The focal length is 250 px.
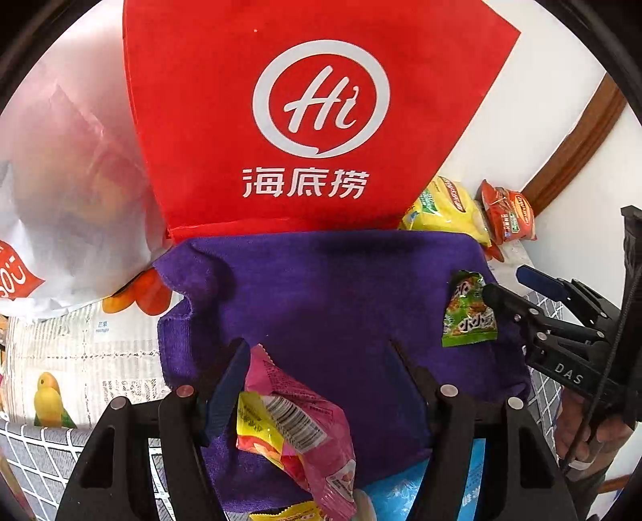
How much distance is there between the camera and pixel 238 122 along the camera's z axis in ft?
0.387

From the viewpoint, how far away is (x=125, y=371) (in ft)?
0.497

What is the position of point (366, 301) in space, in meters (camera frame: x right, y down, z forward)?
(0.047, 0.022, 0.232)

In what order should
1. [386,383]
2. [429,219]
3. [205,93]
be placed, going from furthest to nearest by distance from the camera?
1. [429,219]
2. [386,383]
3. [205,93]

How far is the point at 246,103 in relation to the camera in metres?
0.108

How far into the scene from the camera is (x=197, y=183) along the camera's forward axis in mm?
147

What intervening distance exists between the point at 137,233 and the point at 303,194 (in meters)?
0.146

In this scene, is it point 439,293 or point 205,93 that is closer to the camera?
point 205,93

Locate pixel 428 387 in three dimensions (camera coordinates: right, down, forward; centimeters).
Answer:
(3.9, 3.8, 7.4)

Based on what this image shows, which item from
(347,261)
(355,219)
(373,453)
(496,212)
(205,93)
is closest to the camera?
(205,93)

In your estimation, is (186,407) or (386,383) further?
(386,383)

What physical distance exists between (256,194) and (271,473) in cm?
20.3

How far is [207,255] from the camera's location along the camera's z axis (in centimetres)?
18.9

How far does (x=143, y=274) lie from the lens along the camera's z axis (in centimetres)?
19.9

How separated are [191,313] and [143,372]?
81 millimetres

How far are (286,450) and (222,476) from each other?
6.1cm

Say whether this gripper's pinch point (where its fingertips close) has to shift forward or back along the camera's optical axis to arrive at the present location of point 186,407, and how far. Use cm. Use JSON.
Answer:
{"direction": "back", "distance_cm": 6.9}

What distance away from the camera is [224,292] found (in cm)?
20.0

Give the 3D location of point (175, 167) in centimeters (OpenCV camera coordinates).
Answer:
(-9.1, -7.1, 12.9)

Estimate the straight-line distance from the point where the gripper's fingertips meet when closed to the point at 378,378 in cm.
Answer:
10.0

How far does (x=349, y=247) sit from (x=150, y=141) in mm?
192

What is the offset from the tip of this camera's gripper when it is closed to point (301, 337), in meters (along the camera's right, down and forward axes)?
(-0.012, 0.015, 0.072)

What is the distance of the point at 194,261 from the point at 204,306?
0.125 feet

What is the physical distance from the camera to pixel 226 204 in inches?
6.78

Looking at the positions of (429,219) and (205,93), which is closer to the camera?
(205,93)

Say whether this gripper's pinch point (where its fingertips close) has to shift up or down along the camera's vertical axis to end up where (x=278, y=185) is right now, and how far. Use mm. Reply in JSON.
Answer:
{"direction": "up", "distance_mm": 102}

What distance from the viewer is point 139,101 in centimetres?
8.0
